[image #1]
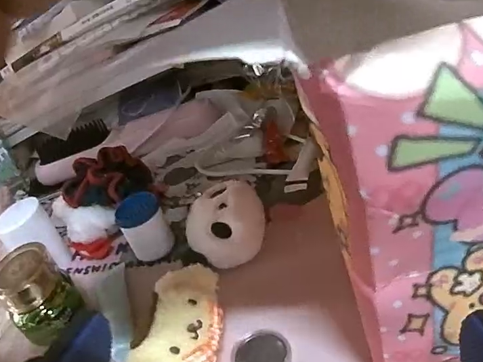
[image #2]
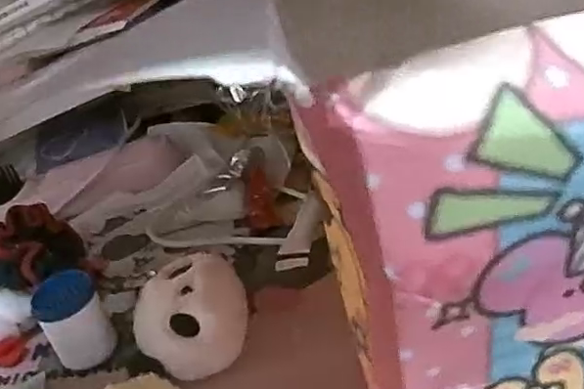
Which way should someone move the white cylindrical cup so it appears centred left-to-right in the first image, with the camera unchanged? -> Right
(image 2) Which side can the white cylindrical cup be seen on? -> Left
